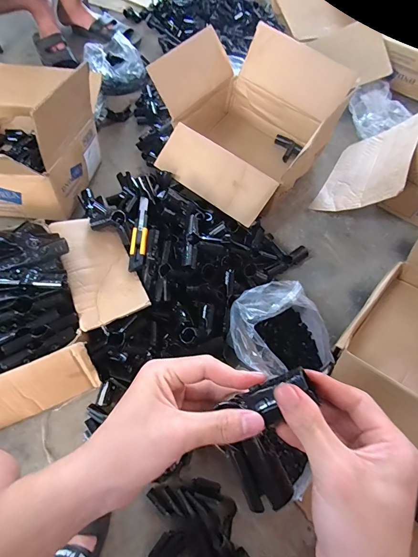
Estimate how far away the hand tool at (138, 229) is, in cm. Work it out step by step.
Edge pixels: (143, 196), (135, 271)
Real size across the line of sight: about 16.6 cm
Size in the image = sqrt((143 - 135)^2 + (271 - 196)^2) = 75 px
Focal length: about 340 px
Depth = focal length * real size / size in the image = 340 * 16.6 / 75 = 75.3 cm
